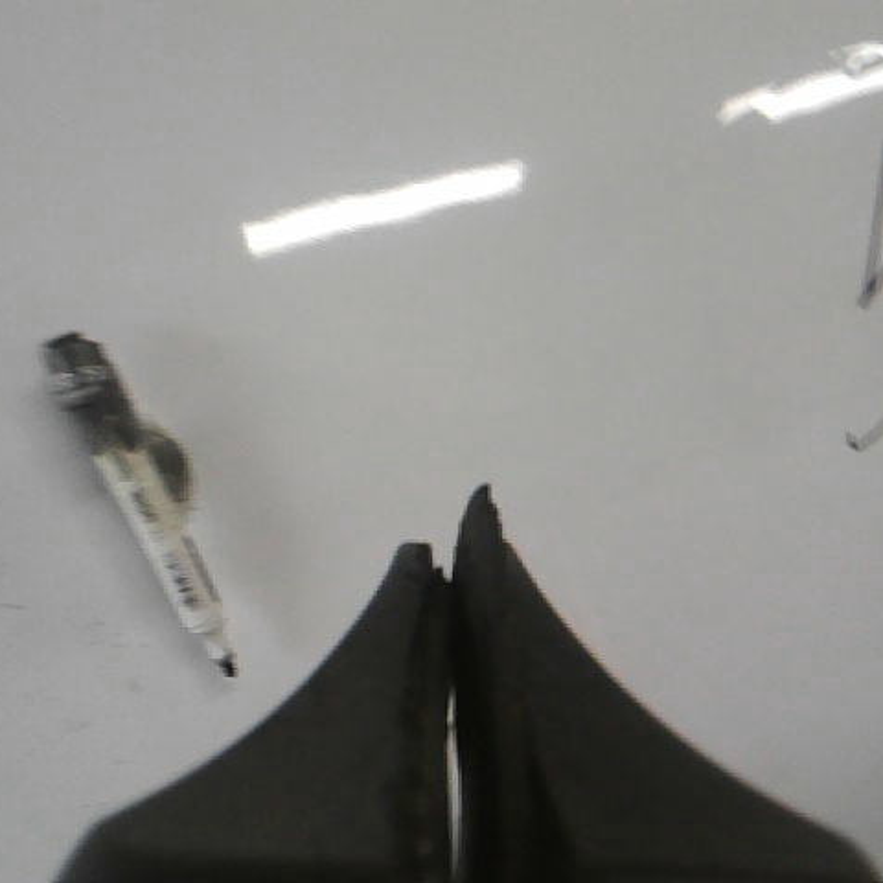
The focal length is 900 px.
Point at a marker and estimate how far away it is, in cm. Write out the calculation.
Location: (140, 460)
Edges: (68, 335), (222, 609)
Size in pixels = √((222 - 68)² + (609 - 335)²) = 314 px
Actual size ≈ 11.5 cm
Distance = focal length × actual size / size in pixels = 900 × 11.5 / 314 = 33.0 cm
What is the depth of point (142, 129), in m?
0.295
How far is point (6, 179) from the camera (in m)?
0.282
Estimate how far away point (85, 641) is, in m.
0.329
